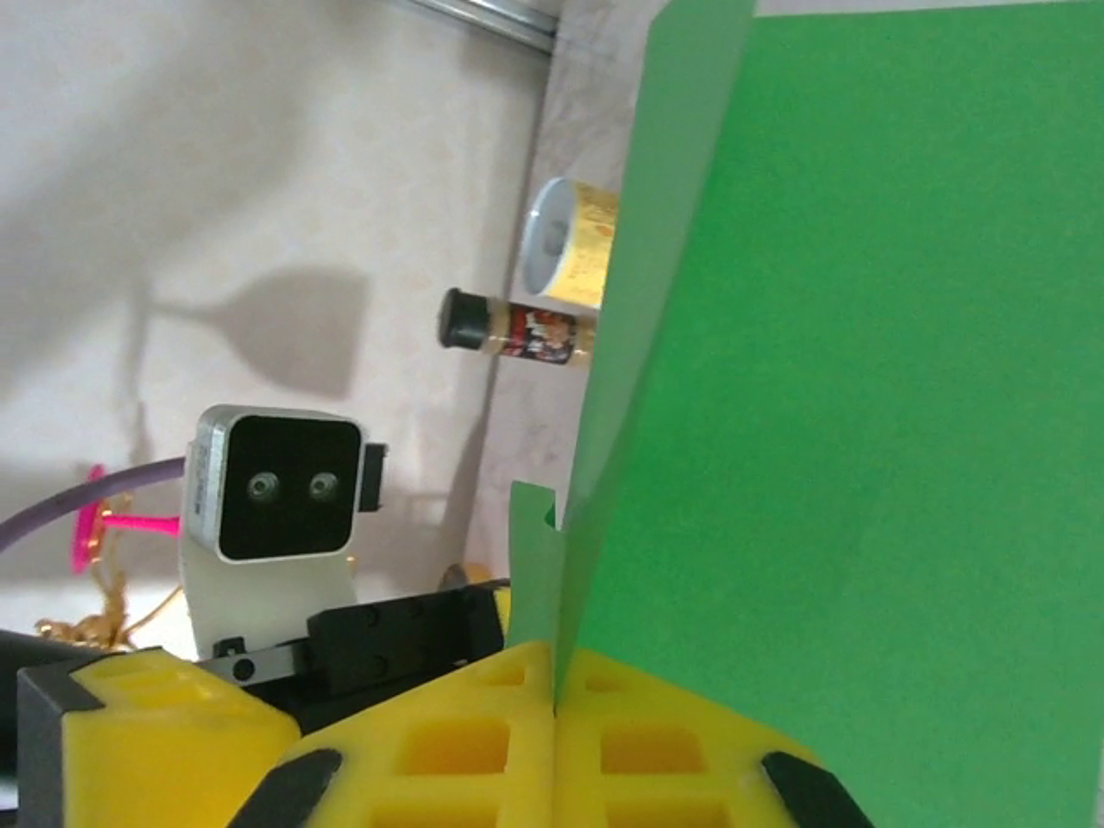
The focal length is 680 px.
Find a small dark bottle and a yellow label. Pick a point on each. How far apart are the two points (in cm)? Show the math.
Small dark bottle: at (476, 323), depth ≈ 44.6 cm
Yellow label: at (580, 280), depth ≈ 41.0 cm
Offset in the image plane ≈ 7.0 cm
Depth offset = 44.6 - 41.0 = 3.6 cm
Straight-line distance = √(offset in the image plane² + depth offset²) = √(7.0² + 3.6²) = 7.9 cm
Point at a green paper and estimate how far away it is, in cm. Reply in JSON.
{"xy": [837, 499], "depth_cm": 12.7}
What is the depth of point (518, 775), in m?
0.060
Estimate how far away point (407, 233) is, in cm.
69.7
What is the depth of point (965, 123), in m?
0.125
